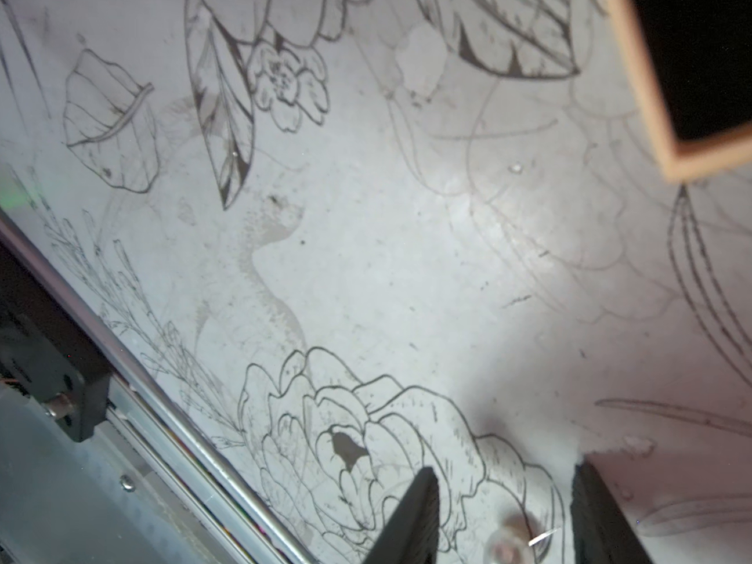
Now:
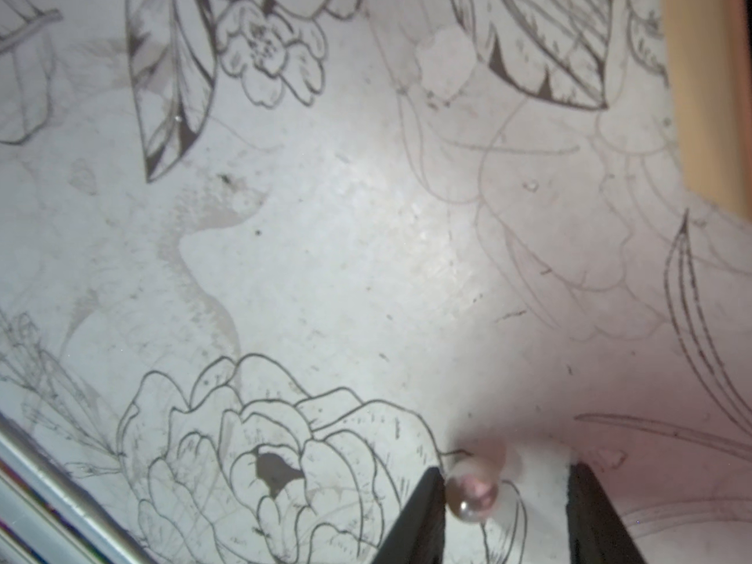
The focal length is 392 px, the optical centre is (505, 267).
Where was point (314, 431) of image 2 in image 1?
[370, 414]
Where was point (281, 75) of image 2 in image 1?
[297, 101]
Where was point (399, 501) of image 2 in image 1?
[442, 481]
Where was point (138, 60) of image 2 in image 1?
[203, 111]
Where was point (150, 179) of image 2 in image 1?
[225, 207]
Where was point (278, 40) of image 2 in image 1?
[290, 71]
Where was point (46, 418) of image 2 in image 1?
[195, 401]
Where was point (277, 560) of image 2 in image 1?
[360, 526]
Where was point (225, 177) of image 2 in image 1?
[273, 198]
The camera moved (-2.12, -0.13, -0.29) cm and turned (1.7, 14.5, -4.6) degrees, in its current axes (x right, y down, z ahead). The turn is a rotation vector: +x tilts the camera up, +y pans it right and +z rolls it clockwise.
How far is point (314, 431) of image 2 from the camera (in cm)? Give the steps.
Same point in image 1: (370, 414)
Lens distortion: small, but non-square pixels can throw off triangulation
Depth by eye: about 10.8 cm
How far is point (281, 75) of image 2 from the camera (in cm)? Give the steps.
Same point in image 1: (297, 101)
Lens distortion: small, but non-square pixels can throw off triangulation
Depth by eye: about 8.2 cm
